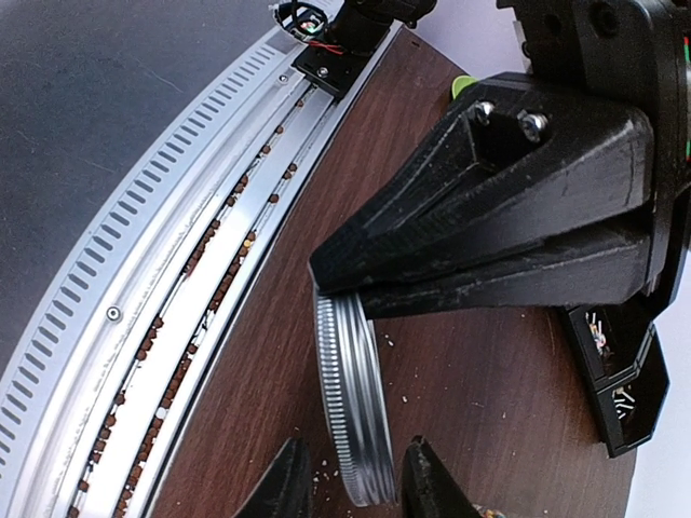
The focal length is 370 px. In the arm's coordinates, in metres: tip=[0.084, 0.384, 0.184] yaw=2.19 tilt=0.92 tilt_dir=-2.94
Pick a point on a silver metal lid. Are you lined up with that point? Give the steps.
Silver metal lid: pixel (347, 342)
Going straight down, the gripper lands at: (357, 452)
Gap right in the image ≈ -0.015 m
Gap up in the image ≈ 0.027 m
Image right, in the arm's axes = (cos(yaw), sin(yaw)) = (cos(2.19), sin(2.19)) = (-0.580, 0.814)
Image up, in the arm's axes = (-sin(yaw), cos(yaw)) = (-0.814, -0.580)
Move = gap right × image right + gap up × image up = -0.015 × (-0.580, 0.814) + 0.027 × (-0.814, -0.580) = (-0.013, -0.028) m
Target = tip + move = (0.084, 0.384) + (-0.013, -0.028) = (0.071, 0.356) m
Distance to move = √((-0.013)² + (-0.028)²) = 0.031 m
Lined up (within 0.02 m)? 0.031 ≥ 0.02, so no
